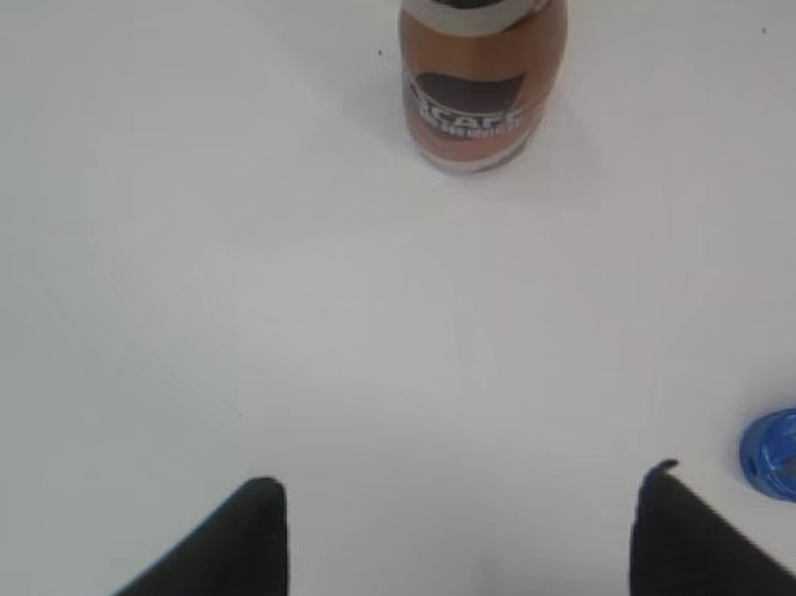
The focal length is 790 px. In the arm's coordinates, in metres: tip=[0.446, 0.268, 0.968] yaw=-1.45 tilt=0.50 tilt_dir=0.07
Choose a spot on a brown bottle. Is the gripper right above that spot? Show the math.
Brown bottle: at (483, 25)
Going straight down, the gripper lands at: (440, 466)
Error right in the picture ≈ 0.010 m
Error up in the picture ≈ 0.132 m
Picture right, in the arm's axes = (cos(yaw), sin(yaw)) = (cos(-1.45), sin(-1.45)) = (0.121, -0.993)
Picture up, in the arm's axes = (-sin(yaw), cos(yaw)) = (0.993, 0.121)
Move = error right × picture right + error up × picture up = 0.010 × (0.121, -0.993) + 0.132 × (0.993, 0.121) = (0.132, 0.006) m
New position = tip + move = (0.446, 0.268) + (0.132, 0.006) = (0.578, 0.274) m
Length of the move = √(0.132² + 0.006²) = 0.132 m
Lined up (within 0.02 m)? 0.132 ≥ 0.02, so no
